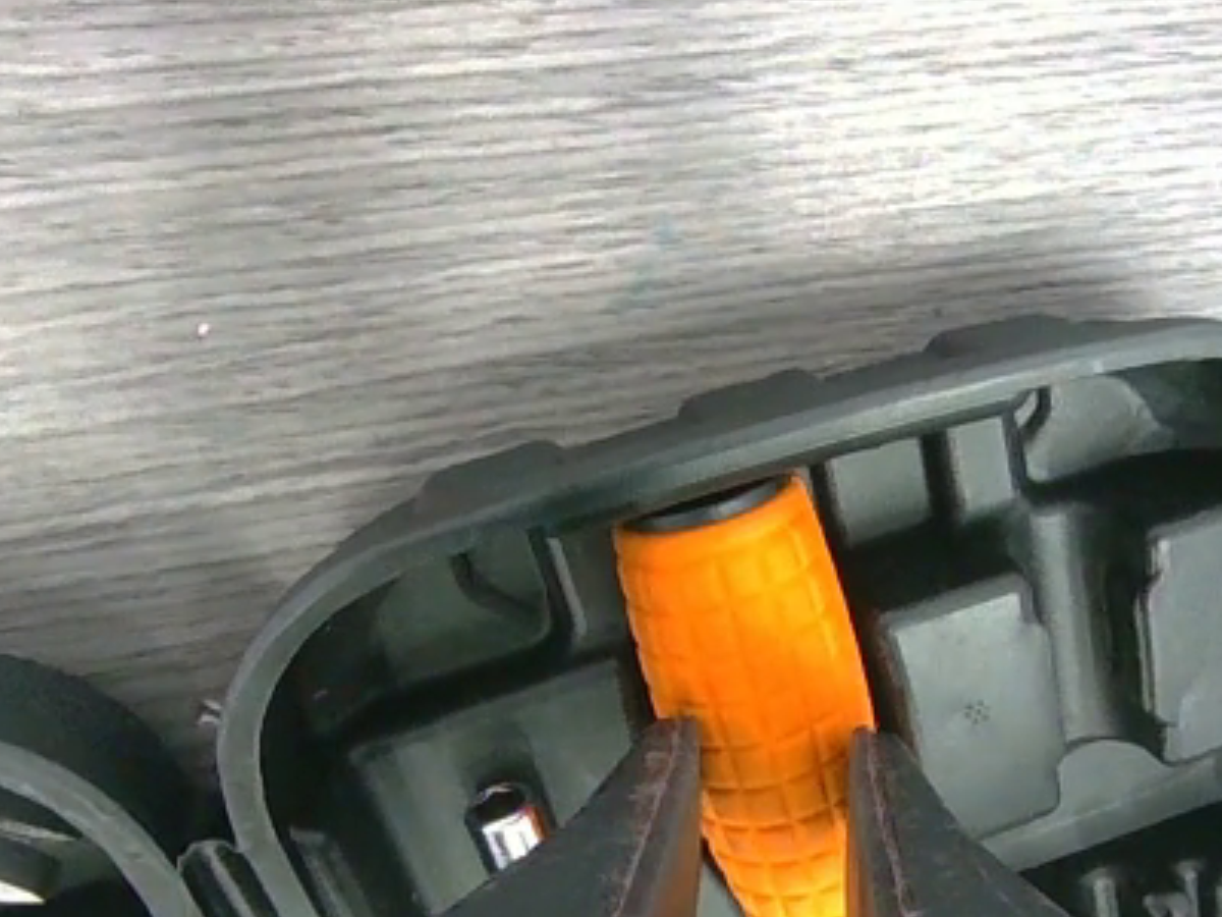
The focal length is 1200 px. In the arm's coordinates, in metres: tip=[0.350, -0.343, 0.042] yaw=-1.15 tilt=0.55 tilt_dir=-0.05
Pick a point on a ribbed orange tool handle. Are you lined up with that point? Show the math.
Ribbed orange tool handle: pixel (737, 612)
Going straight down, the gripper lands at: (759, 752)
Gap right in the picture ≈ -0.004 m
Gap up in the picture ≈ 0.019 m
Picture right, in the arm's axes = (cos(yaw), sin(yaw)) = (cos(-1.15), sin(-1.15)) = (0.408, -0.913)
Picture up, in the arm's axes = (-sin(yaw), cos(yaw)) = (0.913, 0.408)
Move = gap right × picture right + gap up × picture up = -0.004 × (0.408, -0.913) + 0.019 × (0.913, 0.408) = (0.016, 0.011) m
Goal = tip + move = (0.350, -0.343) + (0.016, 0.011) = (0.366, -0.332) m
Distance to move = √(0.016² + 0.011²) = 0.019 m
Lined up (within 0.02 m)? 0.019 < 0.02, so yes
